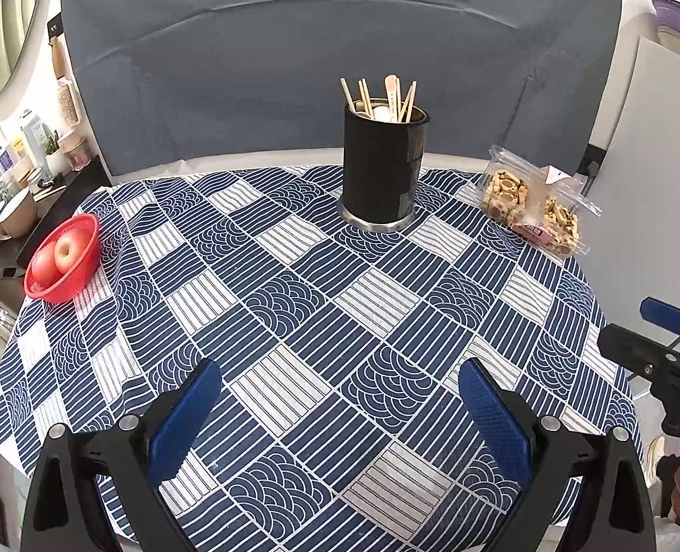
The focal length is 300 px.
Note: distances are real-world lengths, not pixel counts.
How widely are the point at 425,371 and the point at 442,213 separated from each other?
26.8cm

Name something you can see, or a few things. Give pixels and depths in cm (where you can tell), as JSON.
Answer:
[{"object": "black cylindrical holder", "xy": [383, 167], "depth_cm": 33.8}, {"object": "grey backdrop", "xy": [339, 52], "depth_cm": 39.6}, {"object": "red bowl", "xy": [68, 258]}]

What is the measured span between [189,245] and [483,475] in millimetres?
464

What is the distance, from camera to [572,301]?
33.7cm

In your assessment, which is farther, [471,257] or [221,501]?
[471,257]

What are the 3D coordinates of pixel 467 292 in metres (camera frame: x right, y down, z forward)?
(0.160, 0.021, 0.345)

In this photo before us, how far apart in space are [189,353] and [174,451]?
0.252 m

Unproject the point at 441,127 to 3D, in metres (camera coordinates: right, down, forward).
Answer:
(0.200, -0.294, 0.504)

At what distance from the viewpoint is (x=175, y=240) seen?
0.397m

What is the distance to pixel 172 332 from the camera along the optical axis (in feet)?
0.989

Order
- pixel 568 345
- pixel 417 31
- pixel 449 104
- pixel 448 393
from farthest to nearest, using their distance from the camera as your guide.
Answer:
pixel 449 104 > pixel 417 31 > pixel 568 345 > pixel 448 393

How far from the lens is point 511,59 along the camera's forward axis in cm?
36.5

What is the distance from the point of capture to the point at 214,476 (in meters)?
0.208

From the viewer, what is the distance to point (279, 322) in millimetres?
316

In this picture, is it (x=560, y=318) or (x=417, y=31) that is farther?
(x=417, y=31)

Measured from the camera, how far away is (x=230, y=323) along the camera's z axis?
1.031ft

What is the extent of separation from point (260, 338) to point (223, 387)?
0.067 metres

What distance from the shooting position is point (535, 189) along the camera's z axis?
17.55 inches
